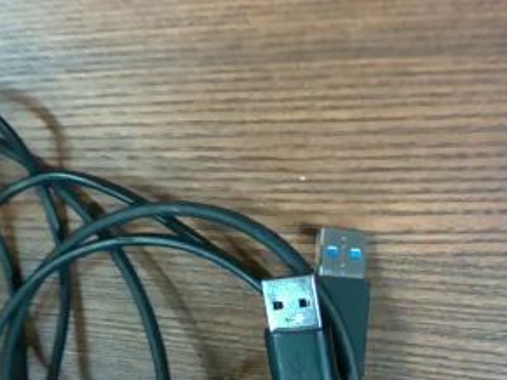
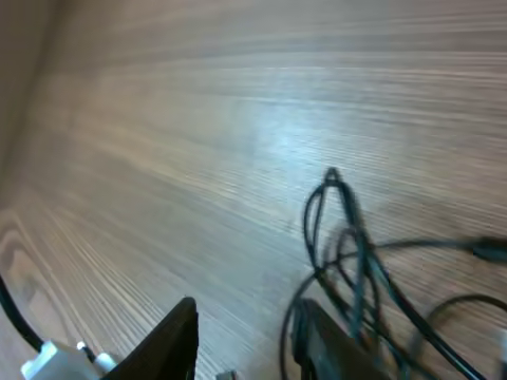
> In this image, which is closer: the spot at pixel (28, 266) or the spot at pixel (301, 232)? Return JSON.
{"answer": "spot at pixel (301, 232)"}
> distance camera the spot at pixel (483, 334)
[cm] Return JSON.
{"answer_cm": 18}
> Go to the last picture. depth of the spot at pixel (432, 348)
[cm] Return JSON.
{"answer_cm": 20}
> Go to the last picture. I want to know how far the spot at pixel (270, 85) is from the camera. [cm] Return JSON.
{"answer_cm": 31}
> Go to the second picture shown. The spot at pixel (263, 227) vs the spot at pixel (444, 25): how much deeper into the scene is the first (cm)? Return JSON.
{"answer_cm": 6}
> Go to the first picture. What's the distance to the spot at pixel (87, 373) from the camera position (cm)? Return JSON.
{"answer_cm": 16}
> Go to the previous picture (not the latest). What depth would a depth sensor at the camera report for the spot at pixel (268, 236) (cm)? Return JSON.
{"answer_cm": 15}
